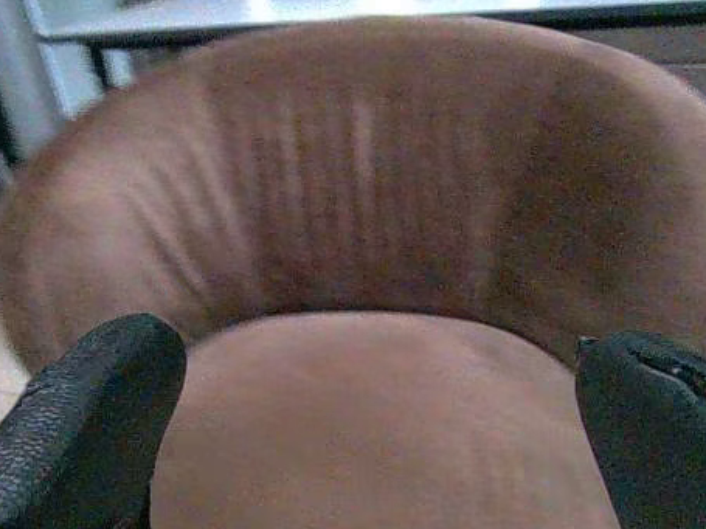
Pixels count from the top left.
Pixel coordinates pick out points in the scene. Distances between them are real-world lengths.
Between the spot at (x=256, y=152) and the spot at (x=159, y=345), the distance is 29.6 inches.
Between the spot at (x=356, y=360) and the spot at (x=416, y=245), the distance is 6.8 inches.
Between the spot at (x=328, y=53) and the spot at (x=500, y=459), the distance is 21.4 inches.
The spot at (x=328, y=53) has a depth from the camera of 32.9 inches.
